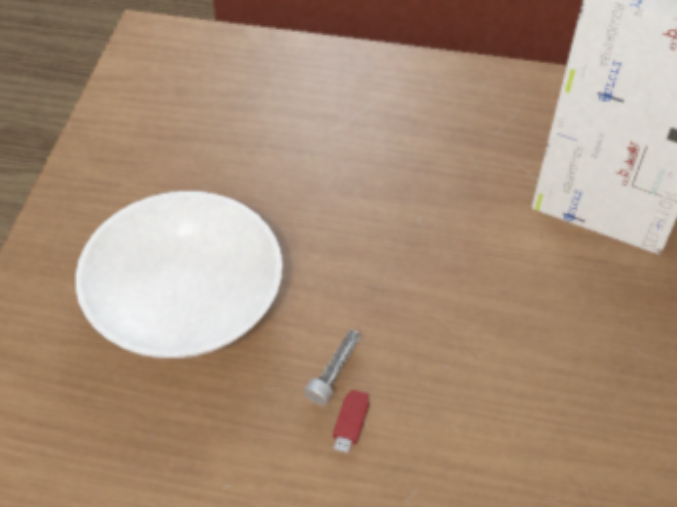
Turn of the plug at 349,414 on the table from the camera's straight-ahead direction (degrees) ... 16
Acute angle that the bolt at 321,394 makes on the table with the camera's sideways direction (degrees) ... 62
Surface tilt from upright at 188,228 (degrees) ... 49
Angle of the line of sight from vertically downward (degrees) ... 38
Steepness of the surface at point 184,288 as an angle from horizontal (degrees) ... 0
